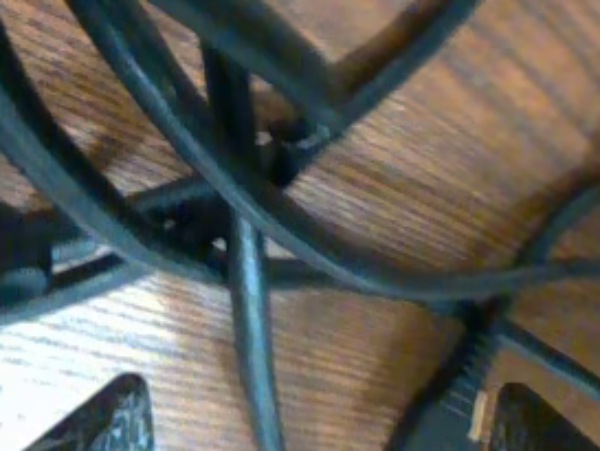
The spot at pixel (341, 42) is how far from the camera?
Roughly 5.1 inches from the viewpoint.
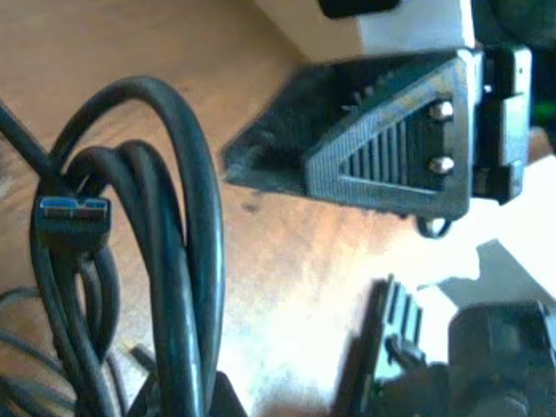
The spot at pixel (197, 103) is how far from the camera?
Roughly 23.0 inches from the viewpoint.
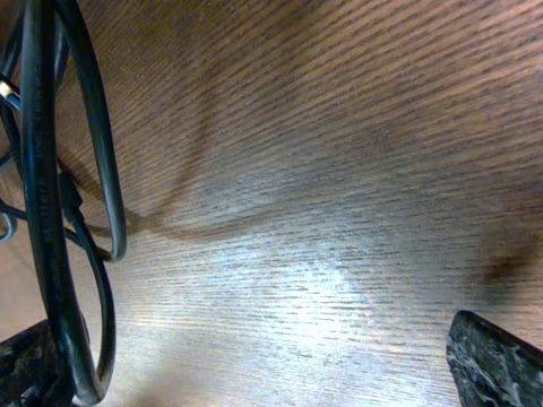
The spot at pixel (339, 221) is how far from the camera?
Roughly 4.5 inches from the viewpoint.
